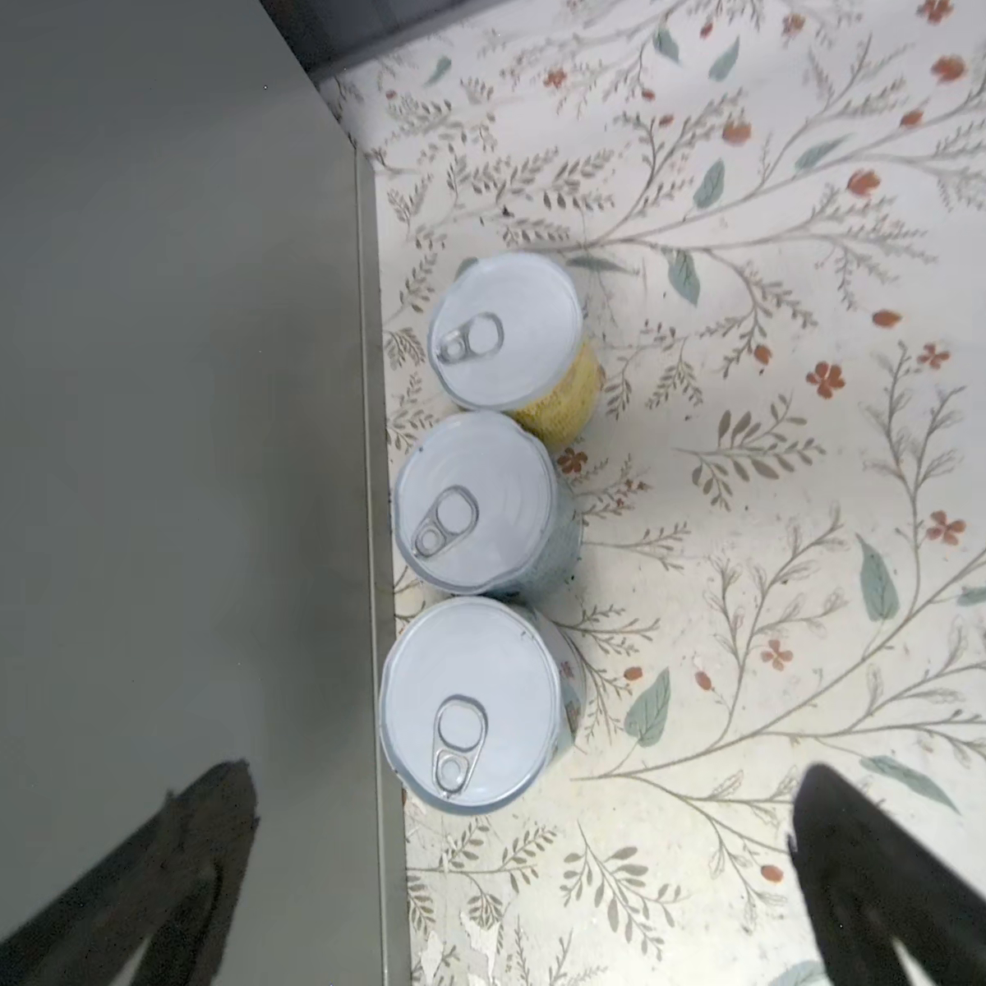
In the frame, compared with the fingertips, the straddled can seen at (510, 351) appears higher.
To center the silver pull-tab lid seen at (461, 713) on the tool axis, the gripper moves 2.2 cm to the left and 8.4 cm down.
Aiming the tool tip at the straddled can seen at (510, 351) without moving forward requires 0.3 cm to the left and 2.3 cm up.
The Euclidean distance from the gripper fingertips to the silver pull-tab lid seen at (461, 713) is 12.6 cm.
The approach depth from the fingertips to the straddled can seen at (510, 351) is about 18.8 cm.
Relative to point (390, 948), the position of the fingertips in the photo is higher.
